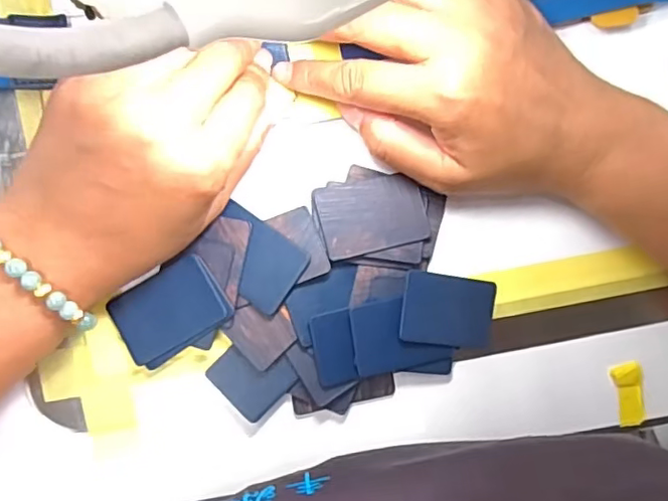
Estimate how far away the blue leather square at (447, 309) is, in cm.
29.5
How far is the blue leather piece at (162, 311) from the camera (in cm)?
28.1
